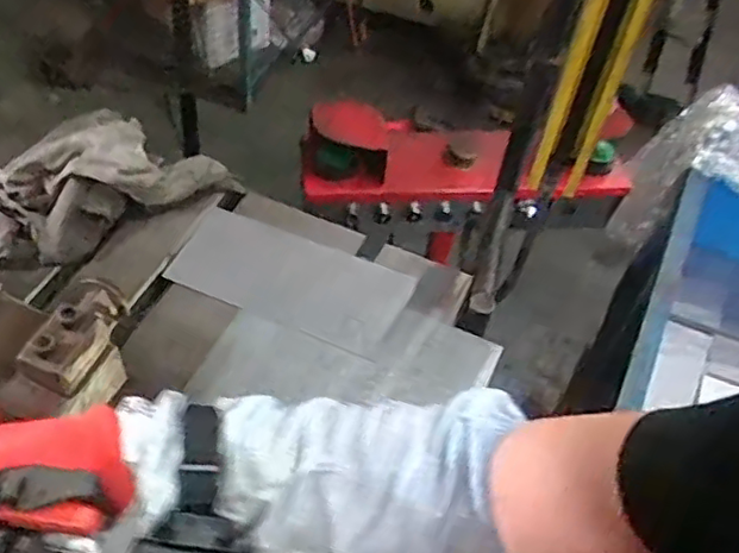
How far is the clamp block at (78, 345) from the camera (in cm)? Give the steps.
Edges: (110, 283), (39, 384)
True size ≈ 9.6 cm
Size in the image = sqrt((110 - 39)^2 + (384 - 283)^2) = 123 px
Focal length ≈ 740 px
Distance = focal length * true size / size in the image = 740 * 9.6 / 123 = 57.8 cm
